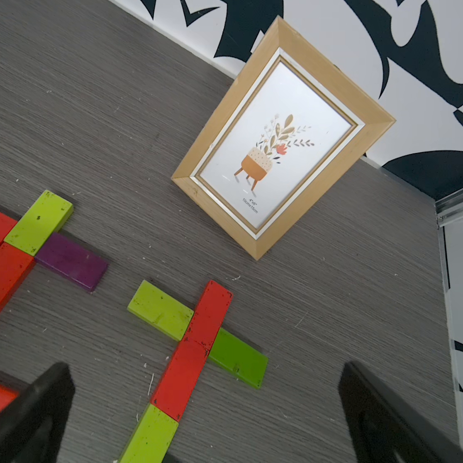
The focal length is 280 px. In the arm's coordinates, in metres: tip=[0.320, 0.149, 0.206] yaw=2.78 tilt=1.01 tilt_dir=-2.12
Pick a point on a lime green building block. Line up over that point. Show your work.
Lime green building block: at (152, 436)
Going straight down, the gripper lands at: (151, 383)
Error right in the picture ≈ 0.004 m
Error up in the picture ≈ -0.036 m
Picture right, in the arm's axes = (cos(yaw), sin(yaw)) = (cos(2.78), sin(2.78)) = (-0.935, 0.354)
Picture up, in the arm's axes = (-sin(yaw), cos(yaw)) = (-0.354, -0.935)
Move = error right · picture right + error up · picture up = 0.004 · (-0.935, 0.354) + (-0.036) · (-0.354, -0.935) = (0.009, 0.035) m
New position = tip + move = (0.320, 0.149) + (0.009, 0.035) = (0.329, 0.184) m
Distance to move = √(0.009² + 0.035²) = 0.036 m
Lined up to begin with (within 0.02 m)? 0.036 ≥ 0.02, so no
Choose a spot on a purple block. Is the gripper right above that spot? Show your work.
Purple block: at (75, 263)
Going straight down, the gripper lands at: (151, 383)
Error right in the picture ≈ -0.084 m
Error up in the picture ≈ 0.091 m
Picture right, in the arm's axes = (cos(yaw), sin(yaw)) = (cos(2.78), sin(2.78)) = (-0.935, 0.354)
Picture up, in the arm's axes = (-sin(yaw), cos(yaw)) = (-0.354, -0.935)
Move = error right · picture right + error up · picture up = -0.084 · (-0.935, 0.354) + 0.091 · (-0.354, -0.935) = (0.046, -0.115) m
New position = tip + move = (0.320, 0.149) + (0.046, -0.115) = (0.366, 0.034) m
Distance to move = √(0.046² + (-0.115)²) = 0.124 m
Lined up (within 0.02 m)? 0.124 ≥ 0.02, so no
